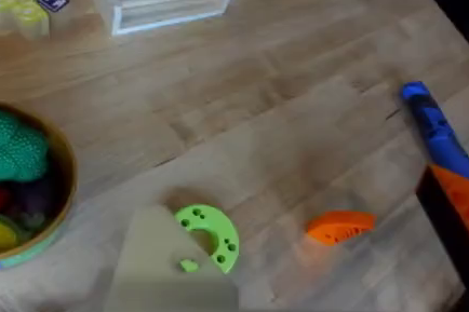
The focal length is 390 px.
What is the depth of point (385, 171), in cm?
65.4
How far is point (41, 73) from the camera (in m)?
0.505
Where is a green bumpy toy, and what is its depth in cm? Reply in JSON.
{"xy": [1, 144], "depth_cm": 33.9}
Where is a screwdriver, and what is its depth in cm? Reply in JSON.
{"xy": [438, 132], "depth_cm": 68.9}
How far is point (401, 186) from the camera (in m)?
0.652
